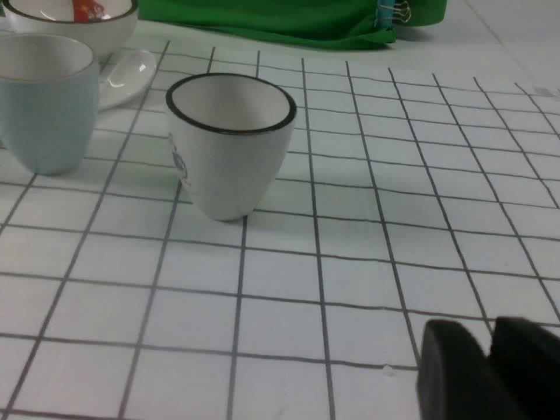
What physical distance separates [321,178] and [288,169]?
0.087ft

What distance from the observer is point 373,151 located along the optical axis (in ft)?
1.465

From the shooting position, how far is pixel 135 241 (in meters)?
0.323

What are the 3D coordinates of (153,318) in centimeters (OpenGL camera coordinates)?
(-6.7, -5.8, -28.0)

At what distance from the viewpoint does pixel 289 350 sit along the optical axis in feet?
0.904

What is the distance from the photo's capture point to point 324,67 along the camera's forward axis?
0.566m

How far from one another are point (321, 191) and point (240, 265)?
0.102m

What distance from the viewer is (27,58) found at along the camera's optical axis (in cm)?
35.8

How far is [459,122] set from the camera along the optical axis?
1.660ft

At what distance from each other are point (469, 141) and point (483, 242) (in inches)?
5.71

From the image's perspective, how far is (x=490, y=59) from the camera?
0.645 meters

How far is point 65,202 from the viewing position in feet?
1.121

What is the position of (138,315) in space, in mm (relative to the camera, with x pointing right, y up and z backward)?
(-75, -56, -280)

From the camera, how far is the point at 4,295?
0.280 m

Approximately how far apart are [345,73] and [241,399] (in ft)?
1.322

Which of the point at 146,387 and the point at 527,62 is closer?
the point at 146,387

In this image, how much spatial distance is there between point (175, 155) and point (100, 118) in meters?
0.138

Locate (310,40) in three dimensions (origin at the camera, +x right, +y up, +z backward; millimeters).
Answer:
(35, 195, -613)

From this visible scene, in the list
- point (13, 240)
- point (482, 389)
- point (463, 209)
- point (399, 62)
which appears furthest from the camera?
point (399, 62)

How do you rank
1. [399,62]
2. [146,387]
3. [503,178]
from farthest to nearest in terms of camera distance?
[399,62] > [503,178] > [146,387]

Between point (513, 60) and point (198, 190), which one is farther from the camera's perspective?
point (513, 60)

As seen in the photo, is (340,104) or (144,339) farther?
(340,104)

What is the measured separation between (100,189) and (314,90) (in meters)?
0.249
